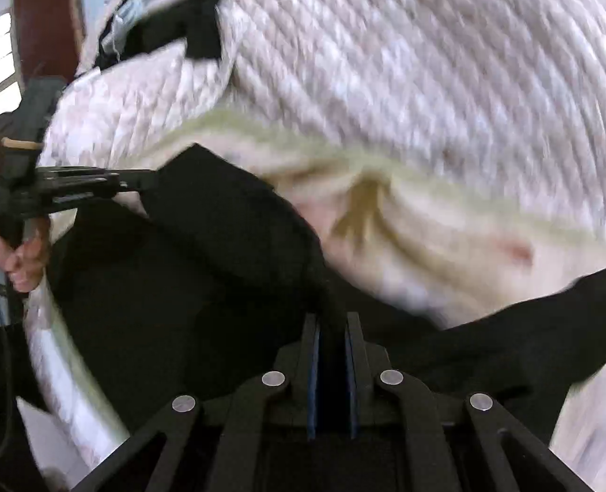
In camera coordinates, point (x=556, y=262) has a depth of 251 mm.
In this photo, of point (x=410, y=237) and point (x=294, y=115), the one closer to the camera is point (x=410, y=237).
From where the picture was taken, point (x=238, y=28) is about 458 mm away.
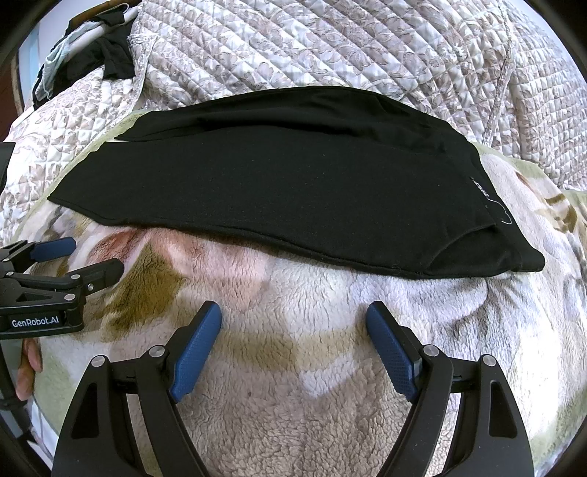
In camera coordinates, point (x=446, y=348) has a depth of 91 mm.
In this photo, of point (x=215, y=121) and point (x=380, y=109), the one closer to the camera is point (x=215, y=121).
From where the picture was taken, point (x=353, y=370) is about 91 mm away.
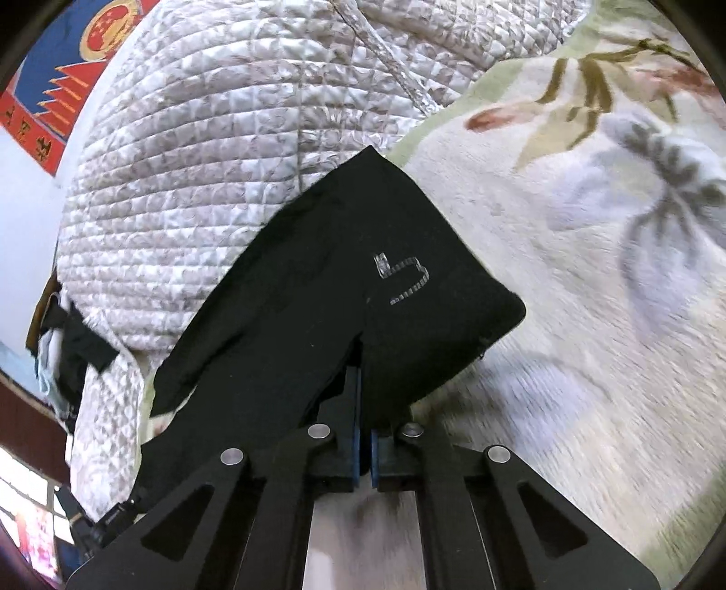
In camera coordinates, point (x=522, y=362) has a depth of 122 mm.
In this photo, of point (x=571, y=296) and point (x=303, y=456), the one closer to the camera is point (x=303, y=456).
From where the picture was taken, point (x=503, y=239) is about 164 mm away.
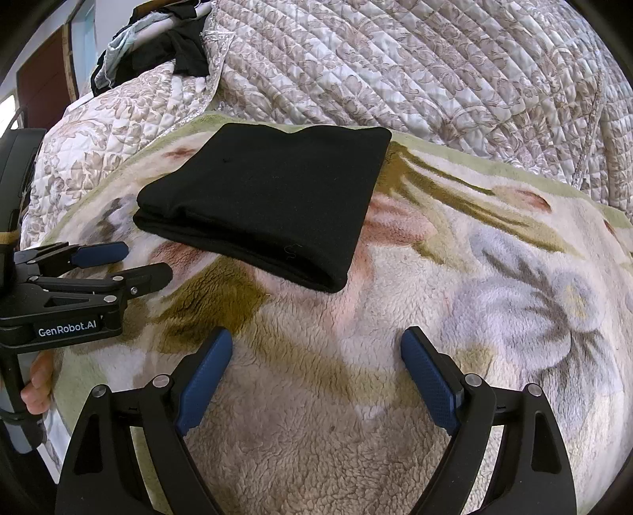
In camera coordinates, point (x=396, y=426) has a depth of 80 mm.
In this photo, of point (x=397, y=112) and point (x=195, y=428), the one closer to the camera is point (x=195, y=428).
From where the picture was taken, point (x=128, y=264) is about 160 mm away.
